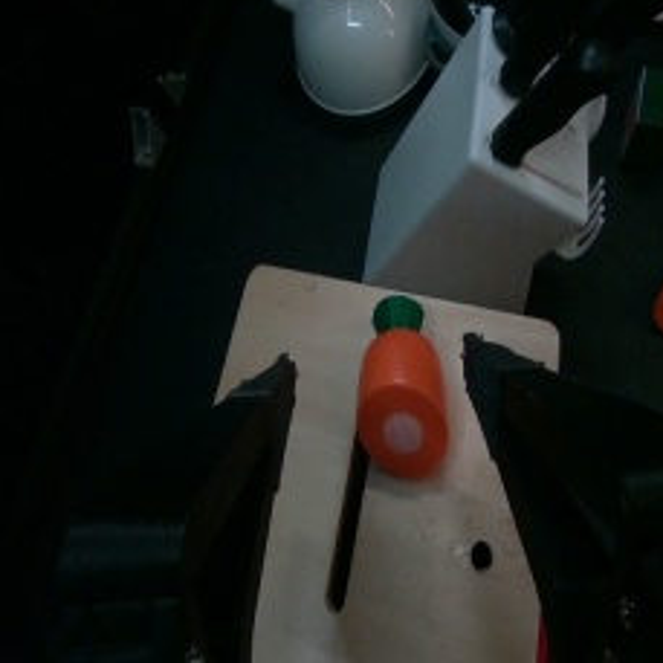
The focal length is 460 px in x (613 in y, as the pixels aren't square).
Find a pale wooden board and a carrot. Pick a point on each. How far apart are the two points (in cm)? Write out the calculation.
Pale wooden board: pixel (415, 592), depth ≈ 16.4 cm
Carrot: pixel (403, 424), depth ≈ 15.7 cm
Offset across the image ≈ 4.8 cm
Depth offset = 16.4 - 15.7 = 0.7 cm
Straight-line distance = sqrt(offset across the image^2 + depth offset^2) = sqrt(4.8^2 + 0.7^2) = 4.9 cm
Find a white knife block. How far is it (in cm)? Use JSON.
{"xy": [453, 221], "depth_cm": 22.0}
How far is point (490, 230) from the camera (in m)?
0.219
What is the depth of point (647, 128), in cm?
29.1
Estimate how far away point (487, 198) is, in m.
0.201
